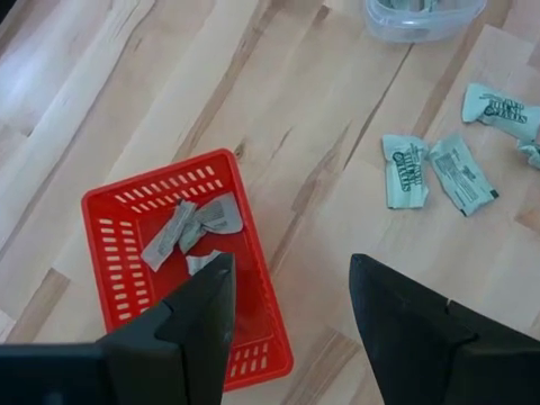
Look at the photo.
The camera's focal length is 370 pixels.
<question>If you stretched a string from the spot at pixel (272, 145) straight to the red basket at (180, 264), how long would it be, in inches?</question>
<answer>4.9 inches.</answer>
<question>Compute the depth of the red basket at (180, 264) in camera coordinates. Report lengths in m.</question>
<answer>0.291 meters.</answer>
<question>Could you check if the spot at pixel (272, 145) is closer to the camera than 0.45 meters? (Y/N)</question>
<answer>Y.</answer>
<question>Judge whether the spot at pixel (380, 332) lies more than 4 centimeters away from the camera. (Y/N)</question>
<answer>Y.</answer>
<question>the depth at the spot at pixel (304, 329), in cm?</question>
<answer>28.0 centimeters.</answer>
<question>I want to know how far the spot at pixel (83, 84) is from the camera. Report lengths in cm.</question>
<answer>33.1 centimeters.</answer>
